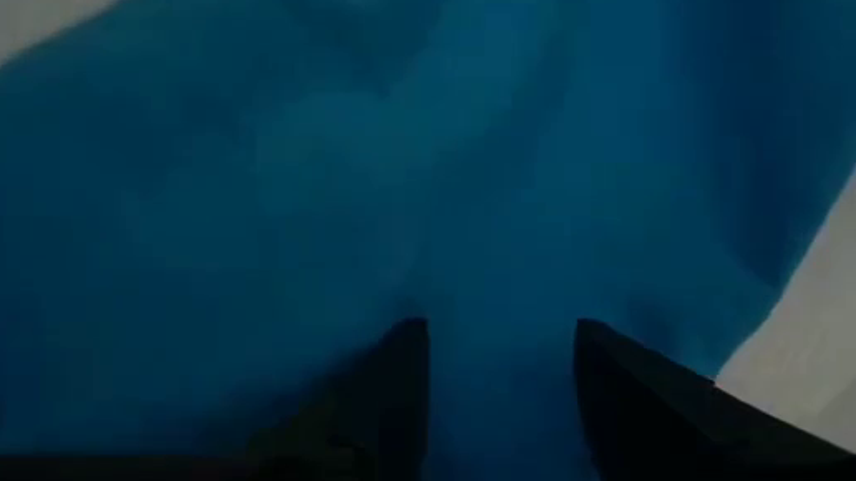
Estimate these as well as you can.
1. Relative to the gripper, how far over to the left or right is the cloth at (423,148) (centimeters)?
It comes to 1.9 centimeters to the left.
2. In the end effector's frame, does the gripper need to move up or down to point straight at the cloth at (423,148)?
Go up.
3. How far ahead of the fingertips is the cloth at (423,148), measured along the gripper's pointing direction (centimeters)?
Roughly 2.4 centimeters ahead of the tips.
